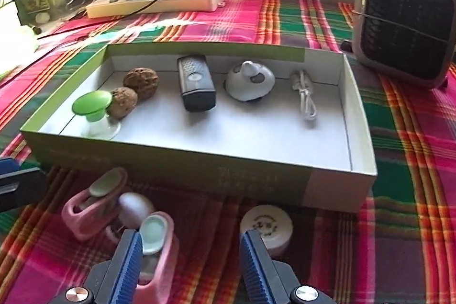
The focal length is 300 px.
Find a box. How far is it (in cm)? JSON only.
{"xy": [218, 159], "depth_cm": 15.8}
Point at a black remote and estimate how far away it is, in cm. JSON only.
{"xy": [196, 87], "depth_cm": 22.6}
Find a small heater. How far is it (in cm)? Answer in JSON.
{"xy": [406, 1], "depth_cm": 18.9}
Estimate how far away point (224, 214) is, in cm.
17.3
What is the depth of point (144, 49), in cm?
28.4
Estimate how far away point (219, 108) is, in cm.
24.1
